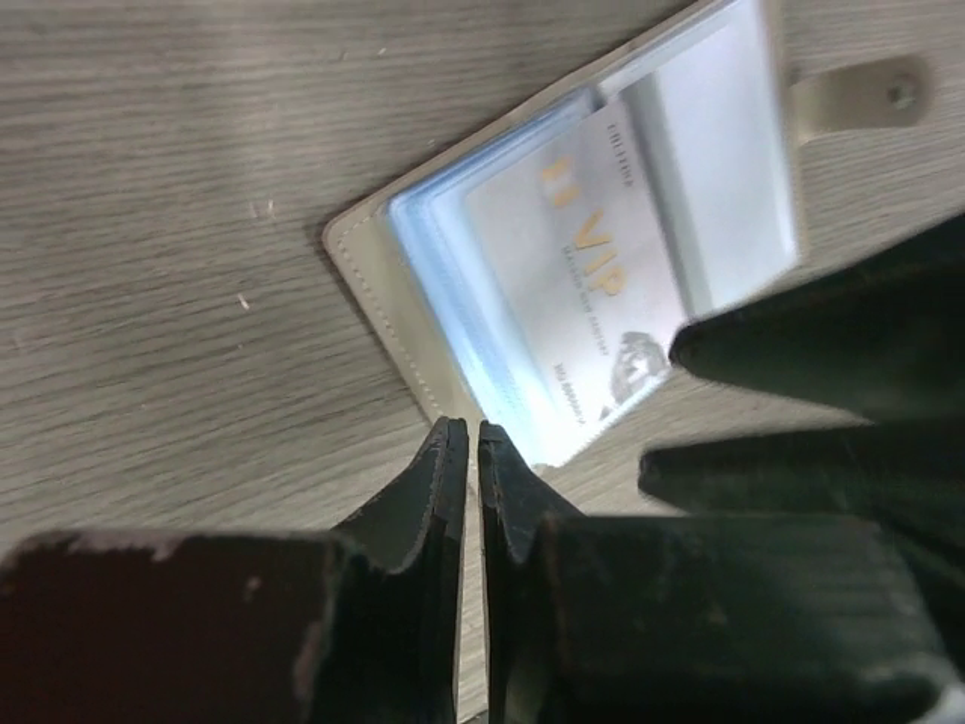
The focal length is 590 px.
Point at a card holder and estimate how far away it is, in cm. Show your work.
Location: (528, 272)
Opposite edges: (399, 371), (909, 57)
Size in pixels = sqrt((909 - 399)^2 + (371 - 57)^2) = 599 px
Real size ≈ 17.6 cm
Distance = focal length * real size / size in pixels = 590 * 17.6 / 599 = 17.3 cm
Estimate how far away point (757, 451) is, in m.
0.106
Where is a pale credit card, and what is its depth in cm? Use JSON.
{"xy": [567, 225], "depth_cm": 16.5}
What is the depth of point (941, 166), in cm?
26.3
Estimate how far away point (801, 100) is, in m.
0.206
